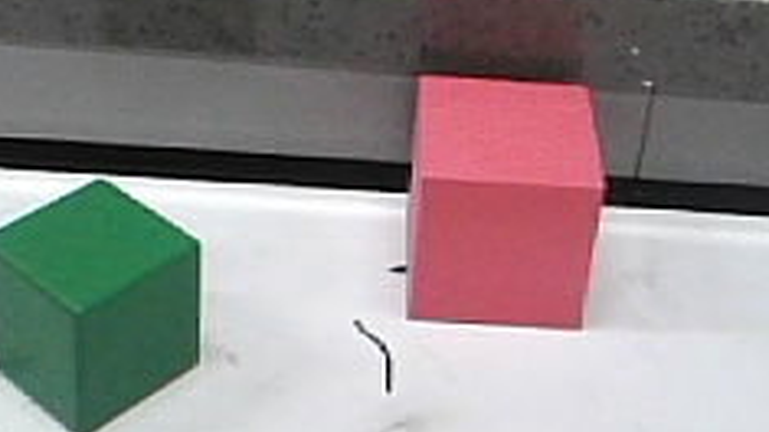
### The pink cube @ <505, 214> width, in inches?
2.3 inches

### Checking: how far is the green cube @ <89, 279> from my camera right now, in inches?
18.4 inches

### How far is the pink cube @ <505, 214> from where the picture was taken, in inches?
20.1 inches

